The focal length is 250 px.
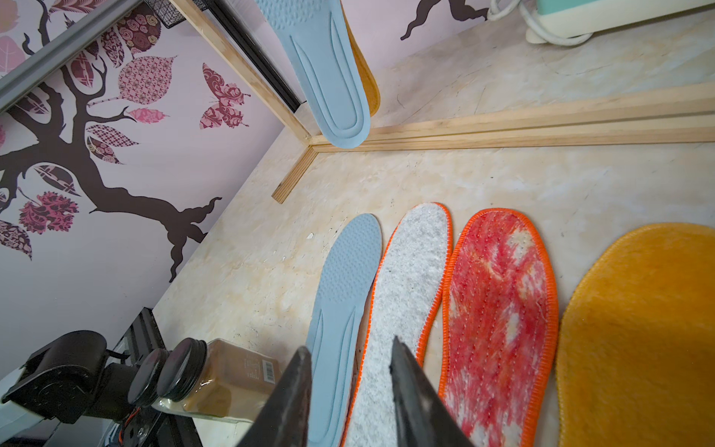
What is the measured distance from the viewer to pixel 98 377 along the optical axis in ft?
1.13

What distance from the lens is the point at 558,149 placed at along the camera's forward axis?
0.24 metres

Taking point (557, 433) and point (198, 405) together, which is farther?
point (198, 405)

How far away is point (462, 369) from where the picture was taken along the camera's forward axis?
7.28 inches

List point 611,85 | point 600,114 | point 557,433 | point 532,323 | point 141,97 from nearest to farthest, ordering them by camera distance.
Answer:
1. point 557,433
2. point 532,323
3. point 600,114
4. point 611,85
5. point 141,97

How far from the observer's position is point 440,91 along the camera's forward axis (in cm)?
40.4

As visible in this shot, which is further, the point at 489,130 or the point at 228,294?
the point at 228,294

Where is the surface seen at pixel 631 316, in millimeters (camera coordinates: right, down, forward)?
(158, 50, 154)

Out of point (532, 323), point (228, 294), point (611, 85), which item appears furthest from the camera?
point (228, 294)

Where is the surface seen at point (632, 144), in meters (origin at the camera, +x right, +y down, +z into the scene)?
(0.218, -0.059, 0.206)

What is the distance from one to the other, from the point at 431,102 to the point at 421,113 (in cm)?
2.4

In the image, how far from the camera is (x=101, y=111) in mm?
563

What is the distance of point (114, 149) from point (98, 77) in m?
0.15

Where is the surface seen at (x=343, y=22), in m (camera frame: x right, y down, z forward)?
(-0.014, -0.180, 0.236)

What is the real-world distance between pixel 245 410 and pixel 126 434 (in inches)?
11.01

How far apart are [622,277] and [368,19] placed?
643 millimetres

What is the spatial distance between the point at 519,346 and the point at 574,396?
3.2 centimetres

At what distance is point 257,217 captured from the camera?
1.807ft

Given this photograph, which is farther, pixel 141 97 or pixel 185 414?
pixel 141 97

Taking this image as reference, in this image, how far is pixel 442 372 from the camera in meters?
0.19

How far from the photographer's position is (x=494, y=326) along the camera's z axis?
7.45 inches

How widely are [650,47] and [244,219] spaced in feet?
2.16

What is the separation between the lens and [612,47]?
10.44 inches
